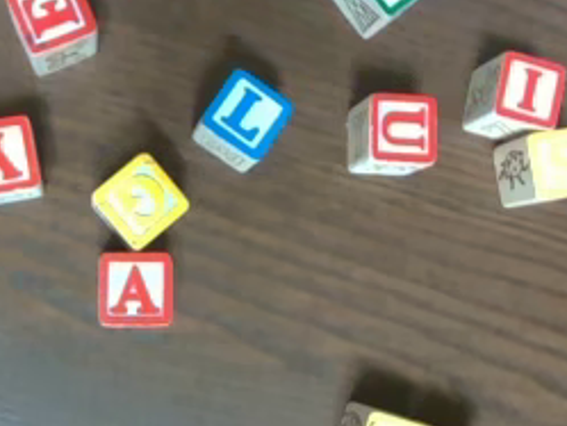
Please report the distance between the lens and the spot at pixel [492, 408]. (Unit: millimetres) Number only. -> 364
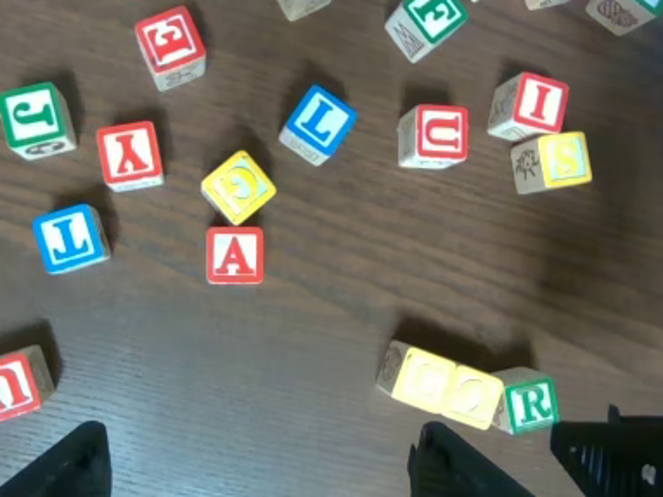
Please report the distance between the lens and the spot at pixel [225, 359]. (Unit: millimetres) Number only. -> 325
